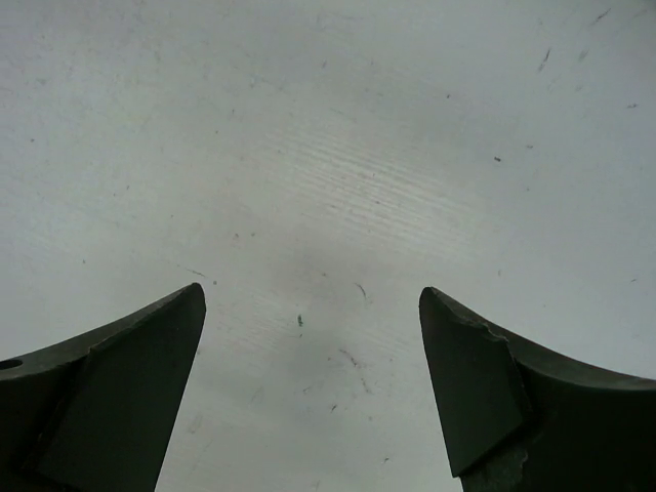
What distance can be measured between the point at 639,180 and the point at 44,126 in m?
0.39

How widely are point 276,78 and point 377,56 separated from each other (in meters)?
0.07

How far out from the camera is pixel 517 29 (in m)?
0.25

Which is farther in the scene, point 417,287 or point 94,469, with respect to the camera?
point 417,287

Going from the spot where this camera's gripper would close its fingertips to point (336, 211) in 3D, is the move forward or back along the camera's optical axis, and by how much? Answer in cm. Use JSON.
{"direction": "forward", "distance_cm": 11.1}

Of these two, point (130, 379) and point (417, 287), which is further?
point (417, 287)

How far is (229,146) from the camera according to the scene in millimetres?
259

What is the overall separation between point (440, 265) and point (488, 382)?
0.589 ft

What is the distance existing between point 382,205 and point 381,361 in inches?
4.06

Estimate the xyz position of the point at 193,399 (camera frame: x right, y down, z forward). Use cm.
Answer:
(-9.2, 10.0, 27.1)

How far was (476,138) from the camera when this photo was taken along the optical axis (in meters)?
0.26

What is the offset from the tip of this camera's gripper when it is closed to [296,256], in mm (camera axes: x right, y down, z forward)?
(-14, -13, 114)

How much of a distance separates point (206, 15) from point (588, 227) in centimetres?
28.1

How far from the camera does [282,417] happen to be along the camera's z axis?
0.27m

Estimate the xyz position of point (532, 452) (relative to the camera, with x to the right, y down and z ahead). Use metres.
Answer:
(0.036, 0.035, 0.069)

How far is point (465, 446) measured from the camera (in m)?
0.10

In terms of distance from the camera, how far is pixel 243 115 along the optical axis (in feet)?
0.84

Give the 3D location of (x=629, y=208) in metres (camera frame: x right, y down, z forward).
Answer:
(0.196, -0.028, 0.257)

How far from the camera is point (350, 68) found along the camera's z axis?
254mm

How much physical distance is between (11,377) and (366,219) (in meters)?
0.21

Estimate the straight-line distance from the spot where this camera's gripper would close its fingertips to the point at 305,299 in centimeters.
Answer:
11.7

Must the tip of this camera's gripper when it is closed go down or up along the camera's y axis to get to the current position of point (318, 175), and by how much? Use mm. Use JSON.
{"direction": "up", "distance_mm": 66}

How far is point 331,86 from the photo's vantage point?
25.5 cm

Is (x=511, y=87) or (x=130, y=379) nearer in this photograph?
(x=130, y=379)

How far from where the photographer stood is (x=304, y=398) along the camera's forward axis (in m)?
0.27
